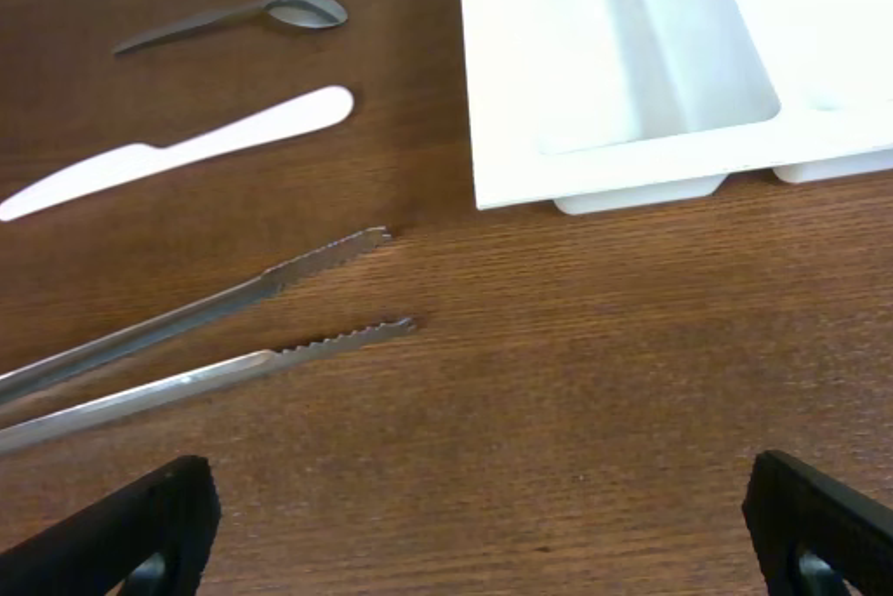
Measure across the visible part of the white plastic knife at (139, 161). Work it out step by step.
Actual span ~ 17.5 cm
Endpoints: (2, 202), (354, 99)
Span in the image = sqrt((354 - 2)**2 + (202 - 99)**2) = 367 px
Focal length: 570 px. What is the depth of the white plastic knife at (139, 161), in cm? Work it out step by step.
Distance = focal length * actual span / span in the image = 570 * 17.5 / 367 = 27.2 cm
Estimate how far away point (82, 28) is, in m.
0.324
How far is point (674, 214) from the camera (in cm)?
20.4
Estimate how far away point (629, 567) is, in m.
0.156
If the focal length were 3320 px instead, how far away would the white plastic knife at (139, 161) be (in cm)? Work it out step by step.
Distance = focal length * actual span / span in the image = 3320 * 17.5 / 367 = 158.3 cm
